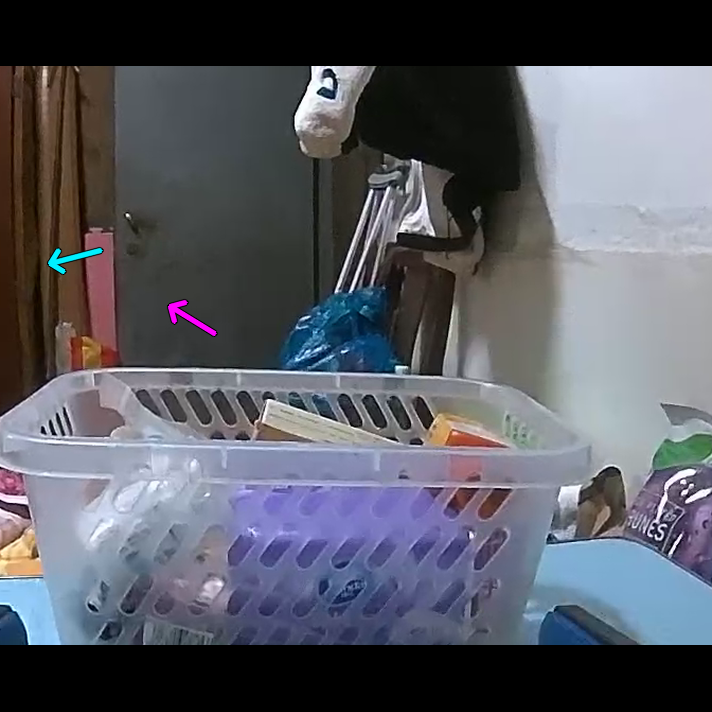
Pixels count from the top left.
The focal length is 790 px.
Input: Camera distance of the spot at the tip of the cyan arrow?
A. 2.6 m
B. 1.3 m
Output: A.
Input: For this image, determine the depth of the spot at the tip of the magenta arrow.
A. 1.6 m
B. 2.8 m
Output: B.
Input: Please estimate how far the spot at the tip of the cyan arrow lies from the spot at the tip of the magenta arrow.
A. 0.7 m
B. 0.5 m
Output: B.
